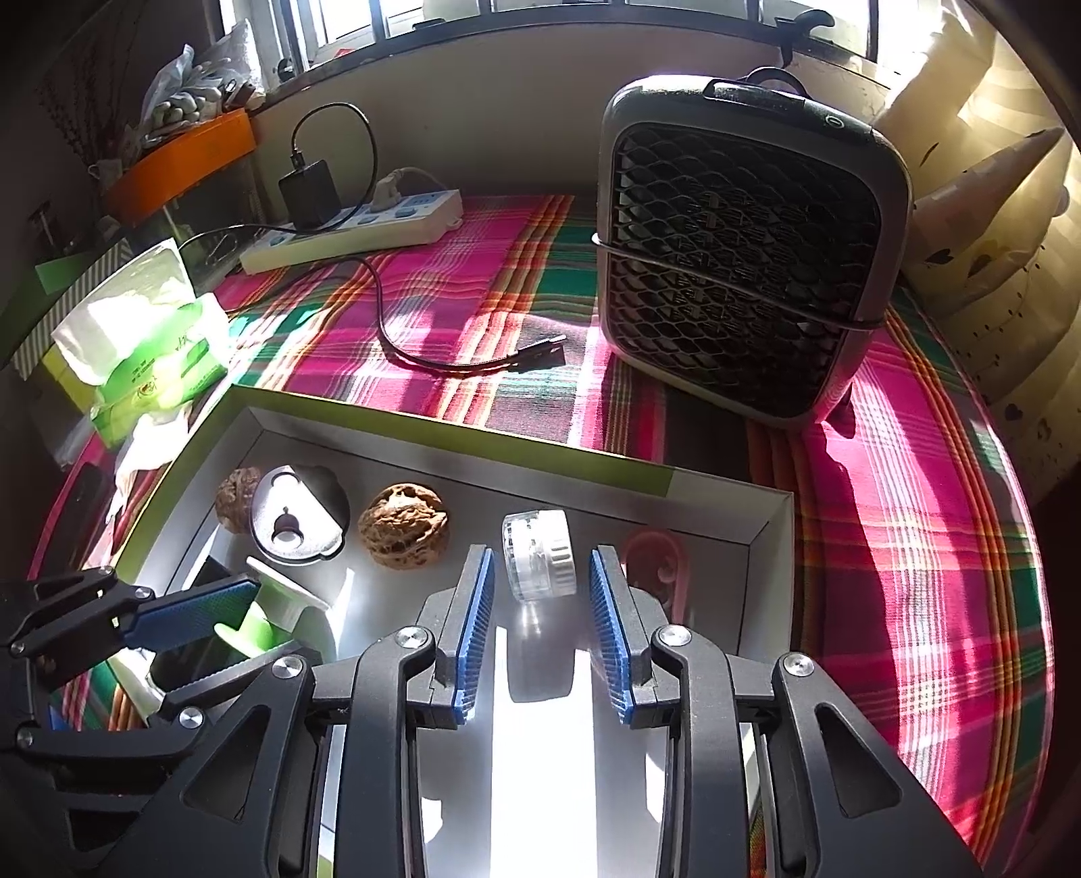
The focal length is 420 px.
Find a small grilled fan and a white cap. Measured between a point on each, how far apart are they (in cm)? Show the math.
Small grilled fan: pixel (752, 215), depth ~ 10.0 cm
White cap: pixel (538, 556), depth ~ 10.8 cm
Difference across the image ~ 12.0 cm
Depth difference = 10.8 - 10.0 = 0.8 cm
Distance = sqrt(difference across the image**2 + depth difference**2) = sqrt(12.0**2 + 0.8**2) = 12.0 cm
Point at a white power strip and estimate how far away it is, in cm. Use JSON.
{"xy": [425, 217], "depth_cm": 28.8}
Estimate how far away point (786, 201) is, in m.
0.090
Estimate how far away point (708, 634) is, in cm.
11.4
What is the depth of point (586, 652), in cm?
11.7
